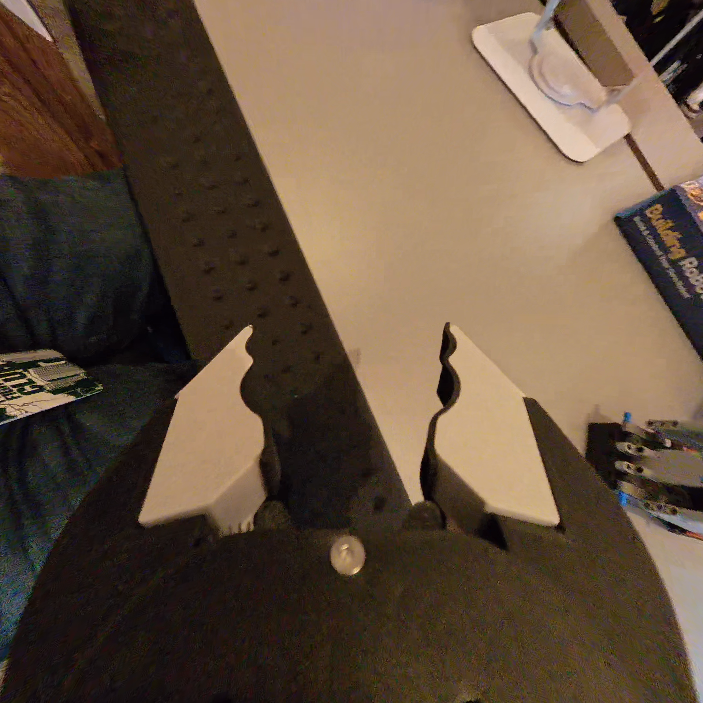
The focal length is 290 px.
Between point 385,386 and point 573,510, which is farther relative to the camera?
point 385,386

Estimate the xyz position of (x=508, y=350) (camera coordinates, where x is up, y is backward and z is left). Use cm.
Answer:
(0.1, -27.8, -14.8)

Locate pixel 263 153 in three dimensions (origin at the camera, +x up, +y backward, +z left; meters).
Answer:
(0.178, -0.265, 0.079)

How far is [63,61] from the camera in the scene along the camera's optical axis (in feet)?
1.716

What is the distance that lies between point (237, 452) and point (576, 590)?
70mm

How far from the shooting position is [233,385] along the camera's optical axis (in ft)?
0.299

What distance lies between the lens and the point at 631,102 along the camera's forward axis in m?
0.444

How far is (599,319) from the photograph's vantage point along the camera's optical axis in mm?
316

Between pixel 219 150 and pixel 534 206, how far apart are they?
1.076 feet

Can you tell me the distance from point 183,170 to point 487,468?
27.0 cm

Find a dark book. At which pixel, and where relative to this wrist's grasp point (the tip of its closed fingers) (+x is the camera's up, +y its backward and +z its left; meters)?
[669, 259], offset (0.089, -0.178, -0.356)

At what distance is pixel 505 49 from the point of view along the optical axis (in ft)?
1.278

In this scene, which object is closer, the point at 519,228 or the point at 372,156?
the point at 372,156

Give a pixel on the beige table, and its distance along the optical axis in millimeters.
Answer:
(399,190), 293 millimeters

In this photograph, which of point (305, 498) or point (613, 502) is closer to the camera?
point (613, 502)

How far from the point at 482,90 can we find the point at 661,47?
2.017 metres

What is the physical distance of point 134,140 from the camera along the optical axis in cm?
21.6

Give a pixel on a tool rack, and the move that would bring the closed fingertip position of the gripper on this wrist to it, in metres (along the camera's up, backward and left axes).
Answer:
(646,468), offset (-0.108, -0.083, -0.235)

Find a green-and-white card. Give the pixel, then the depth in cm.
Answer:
[41,380], 24.1 cm

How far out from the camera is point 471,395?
0.291ft

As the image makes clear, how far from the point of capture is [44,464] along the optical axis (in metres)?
0.231

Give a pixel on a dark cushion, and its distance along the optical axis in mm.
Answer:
(68, 266), 278 mm
